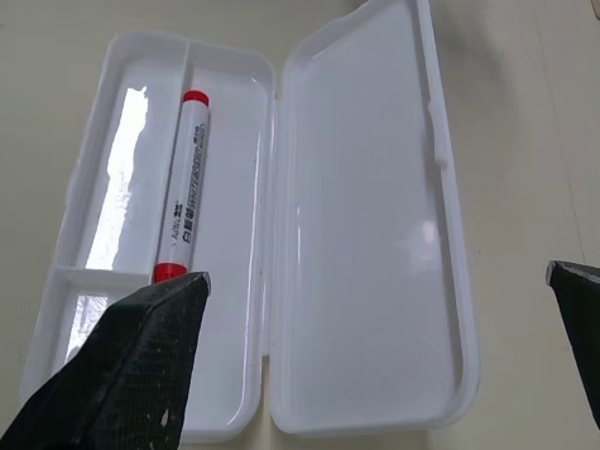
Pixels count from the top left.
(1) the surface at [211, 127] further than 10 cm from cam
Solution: Yes
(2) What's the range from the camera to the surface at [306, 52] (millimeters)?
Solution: Approx. 271 mm
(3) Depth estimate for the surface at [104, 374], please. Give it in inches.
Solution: Approx. 2.6 in
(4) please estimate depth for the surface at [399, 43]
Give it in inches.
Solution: Approx. 8.7 in
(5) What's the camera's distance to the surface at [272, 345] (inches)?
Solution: Approx. 8.6 in
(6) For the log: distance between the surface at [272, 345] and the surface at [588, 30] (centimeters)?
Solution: Approx. 38.7 cm
